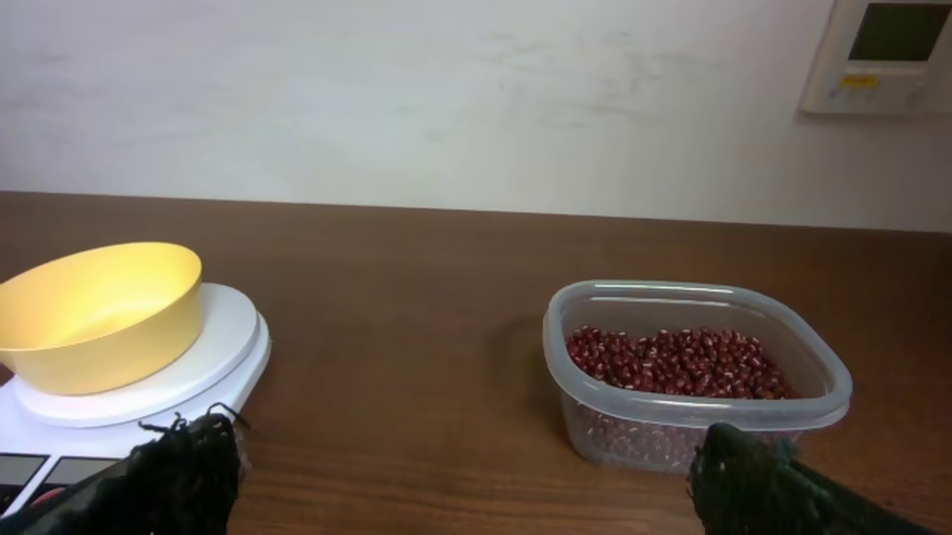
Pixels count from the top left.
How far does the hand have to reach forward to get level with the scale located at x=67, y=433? Approximately 5.3 in
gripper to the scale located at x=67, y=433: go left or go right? Left
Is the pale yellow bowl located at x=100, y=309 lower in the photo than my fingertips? No
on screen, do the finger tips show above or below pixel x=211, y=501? Above
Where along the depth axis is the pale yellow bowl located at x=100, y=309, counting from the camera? Approximately 13.4 in
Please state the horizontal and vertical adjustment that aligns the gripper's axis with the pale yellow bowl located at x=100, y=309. Left 10.4 in; down 3.8 in
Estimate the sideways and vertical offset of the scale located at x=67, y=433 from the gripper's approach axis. Left 9.1 in; down 5.1 in
